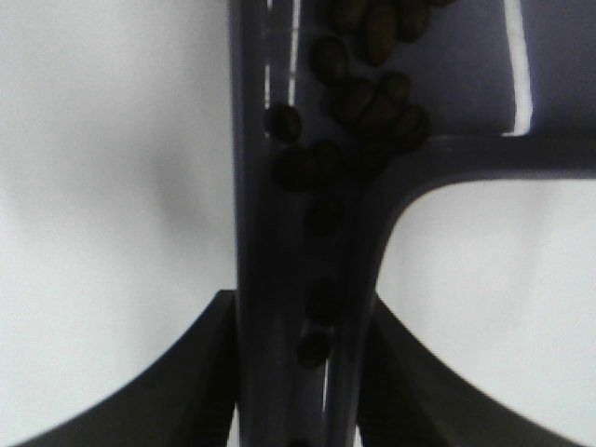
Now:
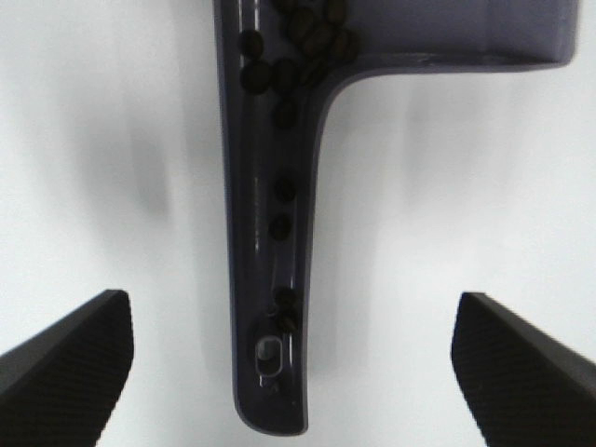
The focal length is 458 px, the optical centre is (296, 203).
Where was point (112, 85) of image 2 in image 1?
[100, 77]
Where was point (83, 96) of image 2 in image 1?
[67, 91]
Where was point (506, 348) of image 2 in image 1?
on the gripper
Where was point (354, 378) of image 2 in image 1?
hidden
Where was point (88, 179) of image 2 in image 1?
[78, 185]
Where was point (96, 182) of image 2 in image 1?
[88, 188]
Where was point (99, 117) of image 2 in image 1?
[87, 115]
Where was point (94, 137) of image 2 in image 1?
[83, 138]
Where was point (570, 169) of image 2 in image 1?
out of view
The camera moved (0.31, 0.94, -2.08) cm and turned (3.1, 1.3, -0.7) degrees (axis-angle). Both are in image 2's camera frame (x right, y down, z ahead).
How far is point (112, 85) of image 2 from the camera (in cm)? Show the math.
Same point in image 1: (100, 77)
Lens distortion: small
With the camera's turn undone = (100, 77) rotated by (-3.1, -1.3, 0.7) degrees = (92, 100)
Disparity in x = 92 − 112 = -20 px
Pixels from centre = 92 − 296 = -204 px
Depth = (focal length × move right − pixels from centre × move ahead) ÷ disparity = (458 × 0.31 − (-204) × (-2.08)) ÷ (-20) = (141.98 − 424.32) ÷ (-20) = -282.34 ÷ (-20) = 14.1 cm
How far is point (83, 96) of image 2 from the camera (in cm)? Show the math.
Same point in image 1: (67, 91)
Lens distortion: small
With the camera's turn undone = (67, 91) rotated by (-3.1, -1.3, 0.7) degrees = (58, 113)
Disparity in x = 58 − 83 = -25 px
Pixels from centre = 58 − 296 = -238 px
Depth = (focal length × move right − pixels from centre × move ahead) ÷ disparity = (458 × 0.31 − (-238) × (-2.08)) ÷ (-25) = (141.98 − 495.04) ÷ (-25) = -353.06 ÷ (-25) = 14.1 cm
